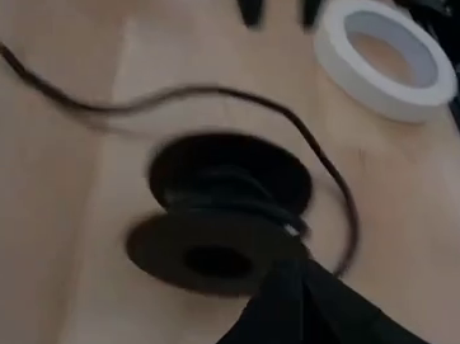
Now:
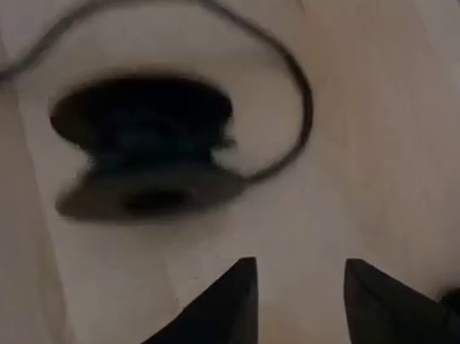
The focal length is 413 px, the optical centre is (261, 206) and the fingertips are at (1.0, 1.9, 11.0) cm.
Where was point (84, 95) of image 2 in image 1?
[196, 141]
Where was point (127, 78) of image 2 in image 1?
[246, 137]
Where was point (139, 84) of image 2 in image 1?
[252, 146]
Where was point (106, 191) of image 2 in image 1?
[184, 229]
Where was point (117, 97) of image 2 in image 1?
[222, 155]
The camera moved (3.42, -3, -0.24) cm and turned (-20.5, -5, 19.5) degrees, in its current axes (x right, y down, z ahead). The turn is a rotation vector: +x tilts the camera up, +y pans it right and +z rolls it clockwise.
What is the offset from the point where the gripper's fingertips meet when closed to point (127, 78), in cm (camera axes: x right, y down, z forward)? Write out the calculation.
Match in image 1: (246, 137)
Lens distortion: small
With the camera's turn undone = (246, 137) rotated by (20.5, 5, -19.5) degrees = (230, -25)
Disparity in x = 230 - 127 = 103 px
Pixels from centre = 230 - 261 = -31 px
Depth = (focal length * move right - pixels from centre * move ahead) / disparity = (413 * 3.42 - (-31) * (-0.24)) / 103 = (1412.46 - 7.44) / 103 = 1405.02 / 103 = 13.6 cm
Right of the camera = (x - centre x) * depth / focal length = (127 - 261) * 13.6 / 413 = -4.4 cm
Down from the camera = (y - centre y) * depth / focal length = (78 - 206) * 13.6 / 413 = -4.2 cm
Offset = (right, down, depth) - fingertips = (-4.4, -4.2, 13.6) - (1.0, 1.9, 11.0) = (-5.4, -6.1, 2.6) cm
If I closed now, would that point be between the fingertips? no
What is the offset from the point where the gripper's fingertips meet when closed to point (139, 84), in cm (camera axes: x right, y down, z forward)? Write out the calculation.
Match in image 1: (252, 146)
Lens distortion: small
With the camera's turn undone = (252, 146) rotated by (20.5, 5, -19.5) degrees = (240, -16)
Disparity in x = 240 - 139 = 101 px
Pixels from centre = 240 - 261 = -21 px
Depth = (focal length * move right - pixels from centre * move ahead) / disparity = (413 * 3.42 - (-21) * (-0.24)) / 101 = (1412.46 - 5.04) / 101 = 1407.42 / 101 = 13.9 cm
Right of the camera = (x - centre x) * depth / focal length = (139 - 261) * 13.9 / 413 = -4.1 cm
Down from the camera = (y - centre y) * depth / focal length = (84 - 206) * 13.9 / 413 = -4.1 cm
Offset = (right, down, depth) - fingertips = (-4.1, -4.1, 13.9) - (1.0, 1.9, 11.0) = (-5.1, -6.0, 2.9) cm
If I closed now, would that point be between the fingertips? no
